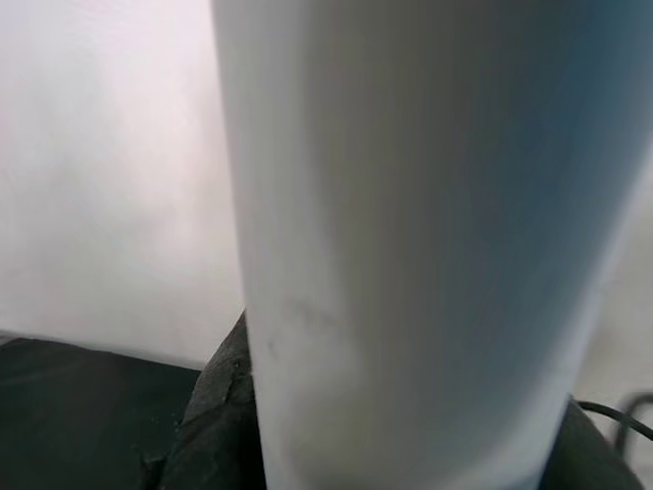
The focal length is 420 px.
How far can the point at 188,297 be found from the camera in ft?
1.512

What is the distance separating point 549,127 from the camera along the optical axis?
8.8cm

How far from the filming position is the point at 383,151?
0.070m

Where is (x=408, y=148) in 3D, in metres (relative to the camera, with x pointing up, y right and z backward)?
(0.016, 0.013, -0.068)

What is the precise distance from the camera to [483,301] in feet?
0.204

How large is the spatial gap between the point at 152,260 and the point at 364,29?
0.429 metres

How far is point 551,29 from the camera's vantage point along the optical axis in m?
0.078

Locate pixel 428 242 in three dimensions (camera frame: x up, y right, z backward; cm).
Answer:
(0.1, 1.5, -6.3)

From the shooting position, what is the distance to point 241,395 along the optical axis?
0.066 meters

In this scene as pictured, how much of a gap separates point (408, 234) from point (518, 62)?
3.6 cm

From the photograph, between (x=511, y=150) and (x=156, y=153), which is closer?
(x=511, y=150)

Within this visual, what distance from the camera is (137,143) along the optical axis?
39.2cm

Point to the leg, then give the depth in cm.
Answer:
(408, 204), 6.6 cm

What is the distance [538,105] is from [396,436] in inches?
2.62

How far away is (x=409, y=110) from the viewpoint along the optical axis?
6.9 centimetres
